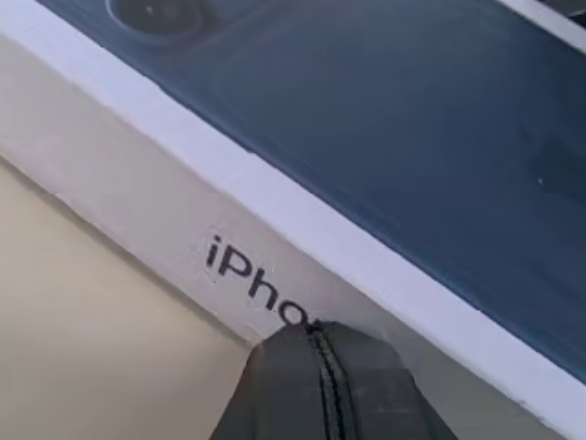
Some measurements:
The depth of pixel x=185, y=243 is 10.6 cm.
The depth of pixel x=24, y=303 is 11.3 cm.
The depth of pixel x=172, y=402 is 11.0 cm.
The depth of pixel x=35, y=398 is 10.2 cm.
